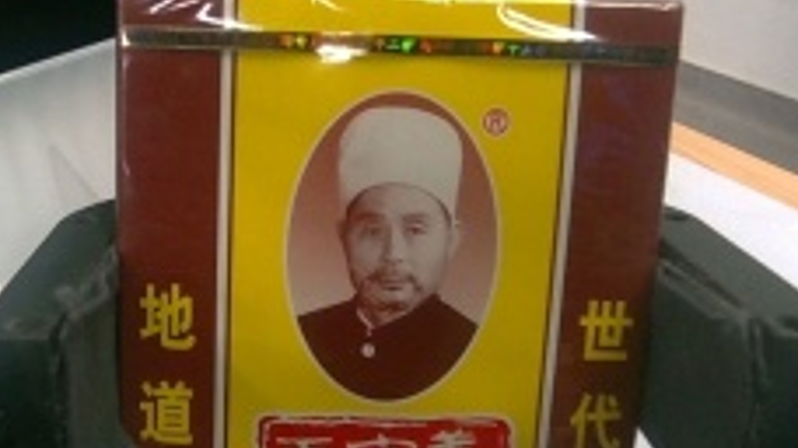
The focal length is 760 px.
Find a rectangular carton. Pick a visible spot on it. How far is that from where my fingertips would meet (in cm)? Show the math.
Where the fingertips would meet: pixel (362, 264), depth ≈ 11.2 cm
Rectangular carton: pixel (393, 145), depth ≈ 7.9 cm
Forward = object depth - fingertip depth = 7.9 - 11.2 = -3.3 cm
Right of the fingertips ≈ 0.1 cm
Down from the fingertips ≈ -1.5 cm
Total distance = √(forward² + right² + down²) = √((-3.3)² + 0.1² + (-1.5)²) = 3.6 cm
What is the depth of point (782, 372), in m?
0.07
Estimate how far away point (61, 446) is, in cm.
6.9
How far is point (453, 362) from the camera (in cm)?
8.2
